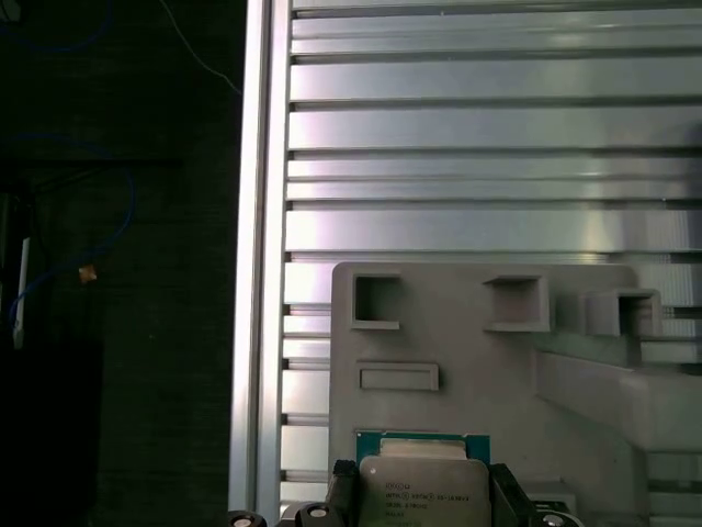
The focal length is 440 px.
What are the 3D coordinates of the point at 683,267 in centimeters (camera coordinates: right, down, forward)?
(24.7, -0.2, 31.9)

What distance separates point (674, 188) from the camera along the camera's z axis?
32.4 cm

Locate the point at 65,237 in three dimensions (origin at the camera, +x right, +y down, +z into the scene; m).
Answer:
(-0.836, -0.095, 1.258)

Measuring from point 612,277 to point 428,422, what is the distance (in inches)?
6.81

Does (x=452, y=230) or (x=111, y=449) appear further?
(x=111, y=449)

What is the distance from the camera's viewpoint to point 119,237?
125.7 centimetres

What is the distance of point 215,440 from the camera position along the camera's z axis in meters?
1.212

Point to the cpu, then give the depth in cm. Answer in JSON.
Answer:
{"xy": [422, 483], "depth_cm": 14.1}

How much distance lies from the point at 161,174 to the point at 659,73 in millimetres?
1236

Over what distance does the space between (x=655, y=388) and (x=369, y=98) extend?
27.5 cm

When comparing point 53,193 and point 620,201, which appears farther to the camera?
point 53,193

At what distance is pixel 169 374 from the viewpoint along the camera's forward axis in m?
1.226

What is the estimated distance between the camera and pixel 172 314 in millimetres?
1238

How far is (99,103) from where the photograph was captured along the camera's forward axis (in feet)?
4.253

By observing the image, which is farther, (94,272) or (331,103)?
(94,272)

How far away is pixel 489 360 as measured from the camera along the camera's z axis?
31.3cm

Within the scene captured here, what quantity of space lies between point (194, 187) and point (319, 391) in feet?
3.552

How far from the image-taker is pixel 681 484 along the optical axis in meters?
0.308

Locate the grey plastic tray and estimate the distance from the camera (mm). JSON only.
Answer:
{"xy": [472, 329], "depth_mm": 314}
